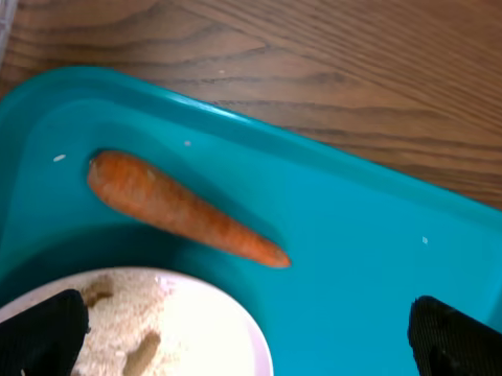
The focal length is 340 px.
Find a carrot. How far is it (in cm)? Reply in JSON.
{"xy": [135, 188], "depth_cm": 16.3}
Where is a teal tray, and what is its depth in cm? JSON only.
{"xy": [388, 240], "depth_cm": 25.1}
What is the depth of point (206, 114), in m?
0.182
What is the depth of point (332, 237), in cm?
23.6
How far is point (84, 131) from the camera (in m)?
0.174
